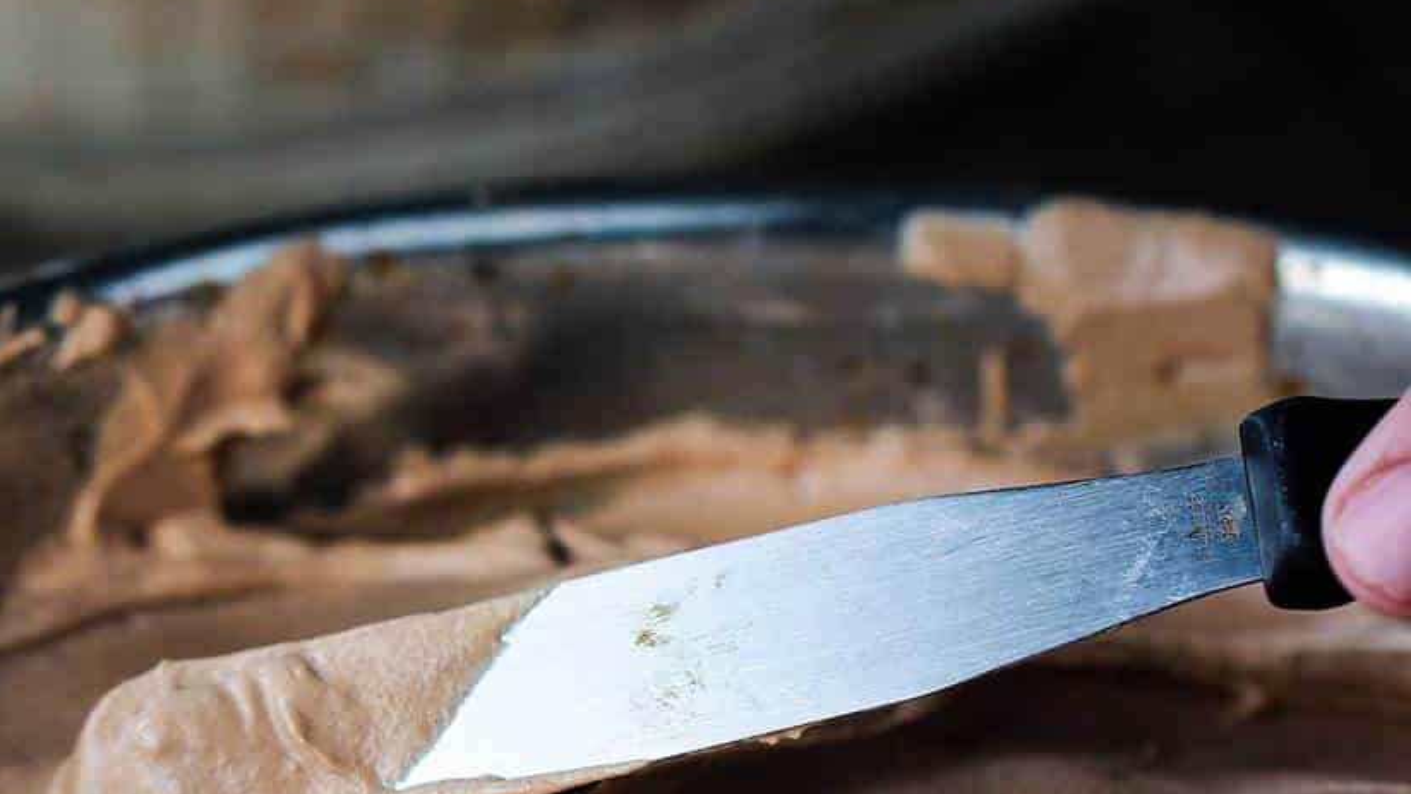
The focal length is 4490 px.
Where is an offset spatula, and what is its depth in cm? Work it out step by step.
Position in the image: (892, 601)
Edges: (402, 777), (1389, 402)
Apparent size = sqrt((1389 - 402)**2 + (777 - 402)**2) = 1056 px
True size ~ 11.5 cm
Depth = focal length * true size / apparent size = 4490 * 11.5 / 1056 = 48.9 cm
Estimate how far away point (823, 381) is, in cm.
61.2
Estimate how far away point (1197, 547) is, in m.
0.485
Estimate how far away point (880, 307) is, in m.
0.605
